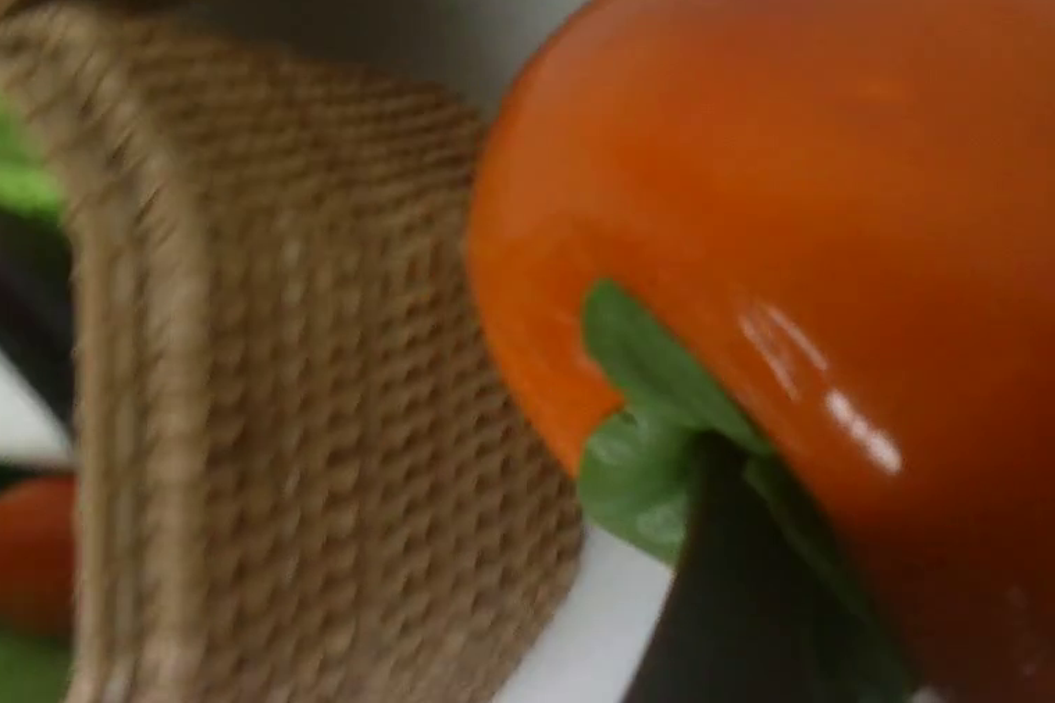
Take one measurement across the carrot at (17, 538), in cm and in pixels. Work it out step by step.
Actual size ≈ 3.9 cm
Opposite edges: (16, 633), (19, 484)
Size in the image = sqrt((19 - 16)^2 + (633 - 484)^2) = 149 px
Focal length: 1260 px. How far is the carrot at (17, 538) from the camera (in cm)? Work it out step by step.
Distance = focal length * actual size / size in the image = 1260 * 3.9 / 149 = 33.0 cm
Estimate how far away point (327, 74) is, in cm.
29.5
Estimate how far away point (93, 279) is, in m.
0.22
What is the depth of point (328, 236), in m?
0.25
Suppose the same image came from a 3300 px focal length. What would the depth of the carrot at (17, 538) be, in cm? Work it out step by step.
Distance = focal length * actual size / size in the image = 3300 * 3.9 / 149 = 86.4 cm
